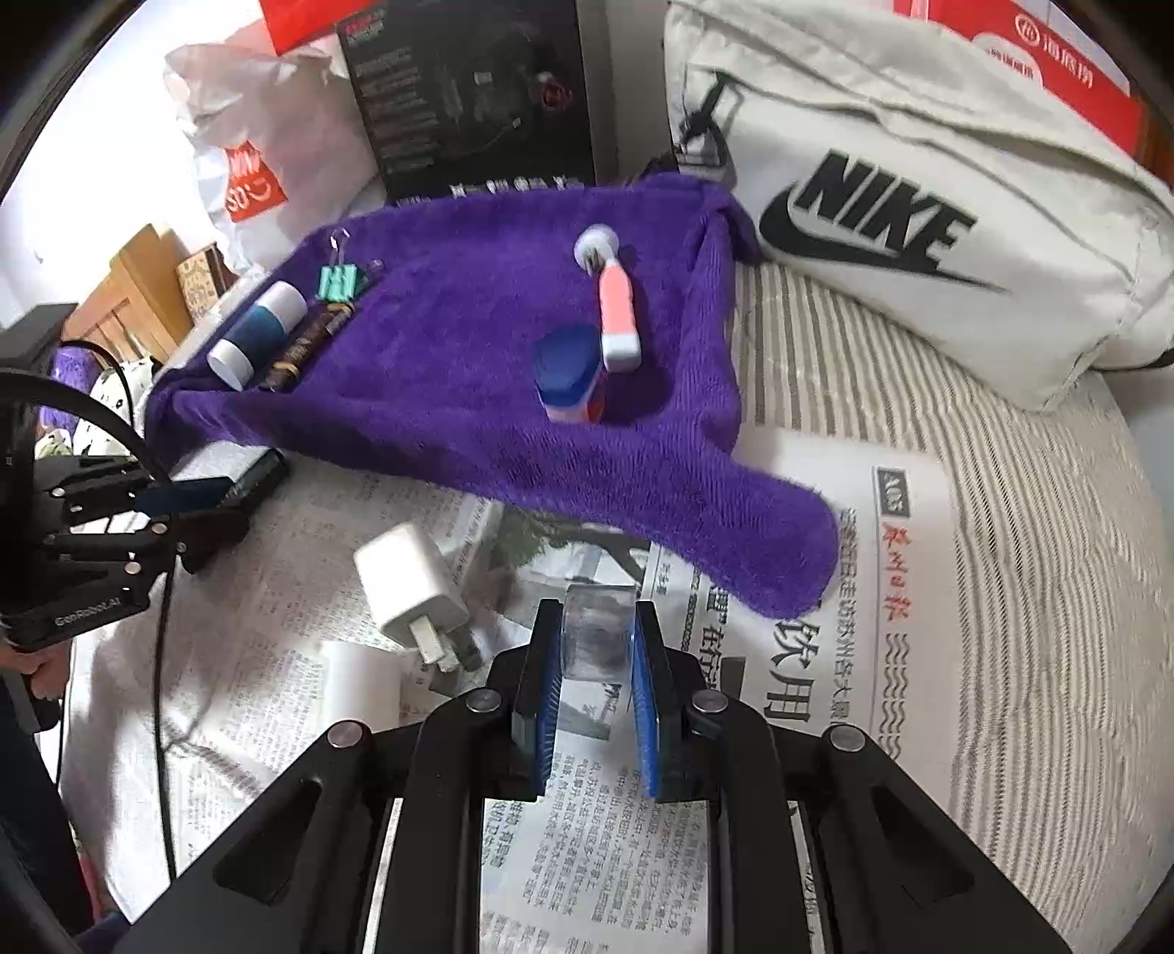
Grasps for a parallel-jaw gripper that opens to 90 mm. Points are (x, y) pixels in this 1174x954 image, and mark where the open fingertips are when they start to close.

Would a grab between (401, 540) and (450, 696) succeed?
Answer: Yes

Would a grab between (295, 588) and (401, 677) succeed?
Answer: No

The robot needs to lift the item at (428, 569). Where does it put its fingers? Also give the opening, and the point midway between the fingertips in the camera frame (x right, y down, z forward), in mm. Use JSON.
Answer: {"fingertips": [[370, 641], [492, 573]], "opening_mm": 49, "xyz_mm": [-55, 36, 138]}

